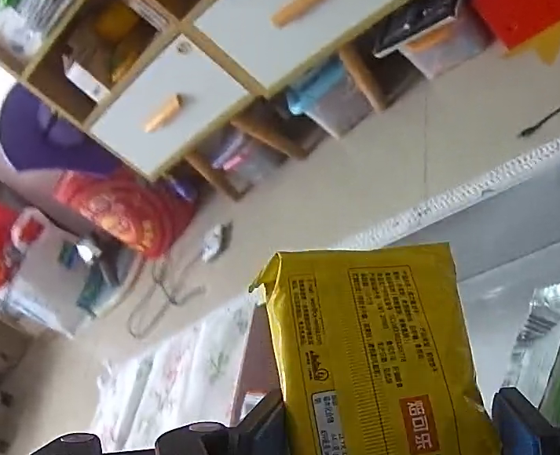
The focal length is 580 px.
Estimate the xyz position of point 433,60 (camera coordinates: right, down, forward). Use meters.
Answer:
(0.274, -0.313, 1.029)

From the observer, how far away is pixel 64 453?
3.27 inches

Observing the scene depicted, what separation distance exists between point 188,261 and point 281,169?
330 mm

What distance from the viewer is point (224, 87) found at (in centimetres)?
112.6

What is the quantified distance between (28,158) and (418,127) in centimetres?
92.5

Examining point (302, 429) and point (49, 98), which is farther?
point (49, 98)

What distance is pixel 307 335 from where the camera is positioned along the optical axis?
13.1 centimetres

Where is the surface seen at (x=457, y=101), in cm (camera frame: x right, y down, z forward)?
(30.3, -22.3, 97.4)

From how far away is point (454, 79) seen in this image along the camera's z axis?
40.00 inches

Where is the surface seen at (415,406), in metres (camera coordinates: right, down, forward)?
(0.029, 0.040, 0.122)

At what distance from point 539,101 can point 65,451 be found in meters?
0.87

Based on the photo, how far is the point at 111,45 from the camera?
4.091 ft

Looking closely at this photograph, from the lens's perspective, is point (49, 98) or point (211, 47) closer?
point (211, 47)

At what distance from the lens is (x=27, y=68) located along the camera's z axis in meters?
1.17

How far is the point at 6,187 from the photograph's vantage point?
1898mm

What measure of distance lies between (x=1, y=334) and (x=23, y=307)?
25.78 inches

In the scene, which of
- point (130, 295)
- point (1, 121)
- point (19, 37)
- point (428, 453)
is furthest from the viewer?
point (130, 295)

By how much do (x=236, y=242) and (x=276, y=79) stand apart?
383 mm

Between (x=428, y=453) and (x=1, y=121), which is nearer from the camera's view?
(x=428, y=453)

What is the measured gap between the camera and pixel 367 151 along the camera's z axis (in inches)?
43.45

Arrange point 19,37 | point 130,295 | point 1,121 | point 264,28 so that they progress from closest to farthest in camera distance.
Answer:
point 264,28, point 19,37, point 1,121, point 130,295

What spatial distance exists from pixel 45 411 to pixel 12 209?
0.66m

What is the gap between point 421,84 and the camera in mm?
1094
